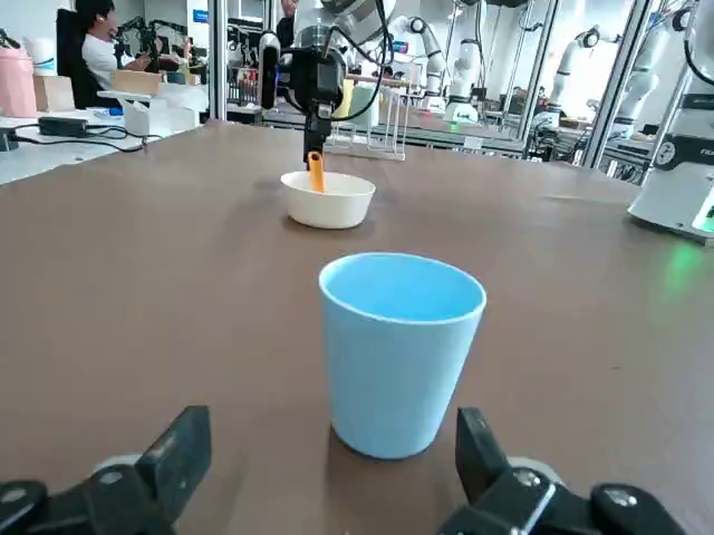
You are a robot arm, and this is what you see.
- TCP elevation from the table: 0.059m.
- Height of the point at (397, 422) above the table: 0.030m.
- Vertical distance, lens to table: 0.169m.
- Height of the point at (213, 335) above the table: 0.000m.
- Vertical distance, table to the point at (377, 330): 0.080m.
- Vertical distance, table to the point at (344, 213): 0.024m.
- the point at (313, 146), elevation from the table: 0.076m.
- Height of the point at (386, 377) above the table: 0.057m.
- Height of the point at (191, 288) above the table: 0.000m.
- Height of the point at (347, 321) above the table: 0.079m.
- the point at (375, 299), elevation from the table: 0.063m.
